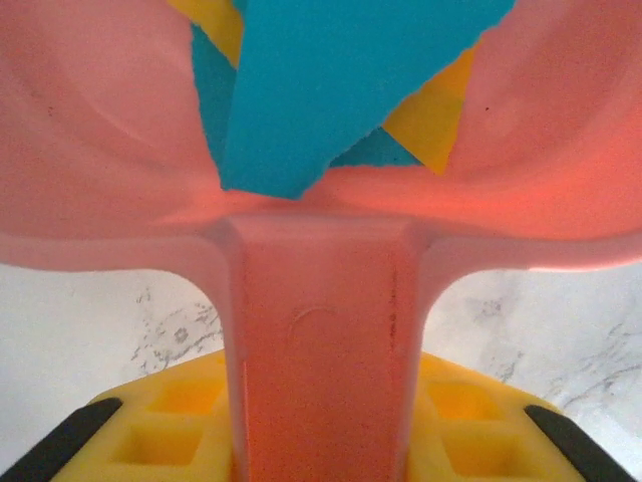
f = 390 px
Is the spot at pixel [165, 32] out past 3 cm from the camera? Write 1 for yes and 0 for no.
1
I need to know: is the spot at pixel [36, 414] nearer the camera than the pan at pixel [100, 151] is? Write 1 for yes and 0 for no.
0
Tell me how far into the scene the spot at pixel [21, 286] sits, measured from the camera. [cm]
11.4
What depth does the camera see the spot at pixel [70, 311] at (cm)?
11.9
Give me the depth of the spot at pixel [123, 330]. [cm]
12.3
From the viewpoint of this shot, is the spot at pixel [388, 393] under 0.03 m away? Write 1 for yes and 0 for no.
0
